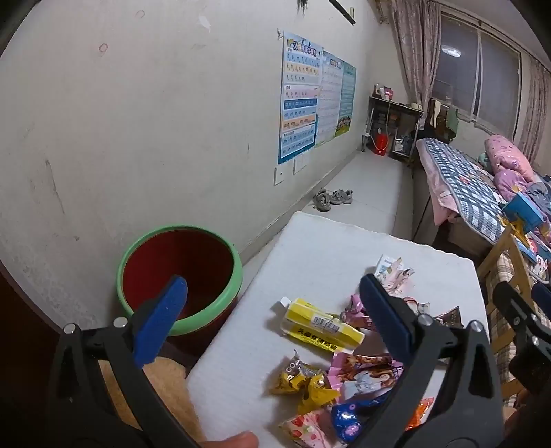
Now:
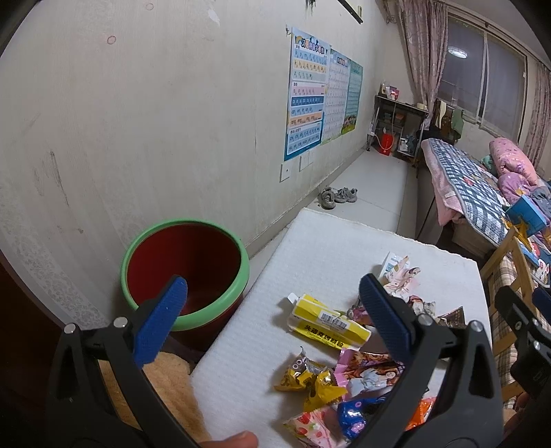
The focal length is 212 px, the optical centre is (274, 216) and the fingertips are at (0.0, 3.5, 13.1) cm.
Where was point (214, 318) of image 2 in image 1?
[207, 322]
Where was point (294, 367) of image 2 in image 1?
[288, 370]
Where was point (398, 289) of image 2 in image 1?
[391, 291]
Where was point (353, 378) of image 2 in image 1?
[346, 381]
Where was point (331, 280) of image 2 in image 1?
[324, 283]
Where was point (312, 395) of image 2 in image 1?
[305, 398]
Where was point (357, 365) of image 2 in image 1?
[351, 368]
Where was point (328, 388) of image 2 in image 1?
[322, 391]
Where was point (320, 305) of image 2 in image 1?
[313, 309]
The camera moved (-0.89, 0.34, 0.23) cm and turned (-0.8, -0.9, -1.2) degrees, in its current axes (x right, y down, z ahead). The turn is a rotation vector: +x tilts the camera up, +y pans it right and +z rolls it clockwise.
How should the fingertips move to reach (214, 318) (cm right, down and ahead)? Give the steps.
In image 1: (207, 322)
Lens distortion: too large to triangulate
Depth ≈ 26.9 cm
Right of the camera ≈ -8.6 cm
Down from the camera ≈ 14.5 cm
From the fingertips = (right, down, depth) - fingertips = (-8.6, 14.5, 26.9) - (0.0, 3.5, 13.1) = (-8.6, 11.0, 13.8) cm
Between the fingers? no
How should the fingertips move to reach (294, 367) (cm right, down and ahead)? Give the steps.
In image 1: (288, 370)
Lens distortion: too large to triangulate
Depth ≈ 21.3 cm
Right of the camera ≈ 2.6 cm
Down from the camera ≈ 18.7 cm
From the fingertips = (right, down, depth) - fingertips = (2.6, 18.7, 21.3) - (0.0, 3.5, 13.1) = (2.6, 15.2, 8.2) cm
Between the fingers? no
